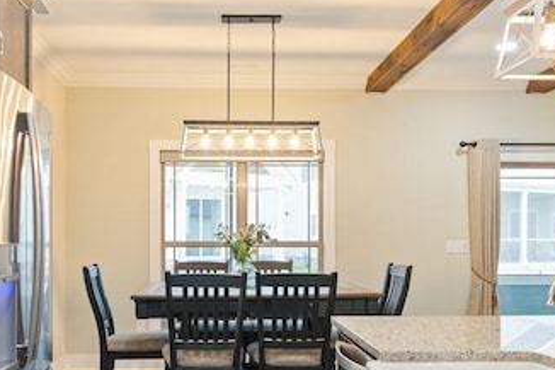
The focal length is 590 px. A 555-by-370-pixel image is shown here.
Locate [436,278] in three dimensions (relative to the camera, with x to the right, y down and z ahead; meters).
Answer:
(1.46, 0.88, 5.59)

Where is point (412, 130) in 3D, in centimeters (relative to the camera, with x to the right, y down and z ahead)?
(124, -49, 569)

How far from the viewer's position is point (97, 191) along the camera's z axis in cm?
528

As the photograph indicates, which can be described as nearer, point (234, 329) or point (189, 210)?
point (234, 329)

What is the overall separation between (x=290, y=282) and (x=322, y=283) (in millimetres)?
175

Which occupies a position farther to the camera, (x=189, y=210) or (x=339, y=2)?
(x=189, y=210)

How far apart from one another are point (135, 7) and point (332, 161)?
242cm

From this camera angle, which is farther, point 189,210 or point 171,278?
point 189,210

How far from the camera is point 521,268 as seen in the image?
5650mm

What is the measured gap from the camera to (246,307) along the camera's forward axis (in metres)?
3.36

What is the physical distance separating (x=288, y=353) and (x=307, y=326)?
0.62 ft

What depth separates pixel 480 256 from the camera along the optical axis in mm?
5485

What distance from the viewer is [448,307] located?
557cm

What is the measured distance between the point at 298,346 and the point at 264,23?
2170 millimetres

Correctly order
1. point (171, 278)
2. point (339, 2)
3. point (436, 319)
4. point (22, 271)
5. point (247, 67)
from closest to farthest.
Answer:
point (22, 271) < point (436, 319) < point (171, 278) < point (339, 2) < point (247, 67)

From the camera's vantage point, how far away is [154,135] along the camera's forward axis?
5387 mm

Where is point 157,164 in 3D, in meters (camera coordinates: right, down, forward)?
(-1.10, -0.18, 5.34)

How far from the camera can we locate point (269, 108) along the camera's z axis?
5531 mm

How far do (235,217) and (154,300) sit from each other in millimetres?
1874

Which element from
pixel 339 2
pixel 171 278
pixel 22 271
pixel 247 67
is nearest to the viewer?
pixel 22 271

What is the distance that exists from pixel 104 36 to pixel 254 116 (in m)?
1.63

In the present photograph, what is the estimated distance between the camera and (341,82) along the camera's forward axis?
5.59 meters

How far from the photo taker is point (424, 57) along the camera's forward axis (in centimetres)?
439
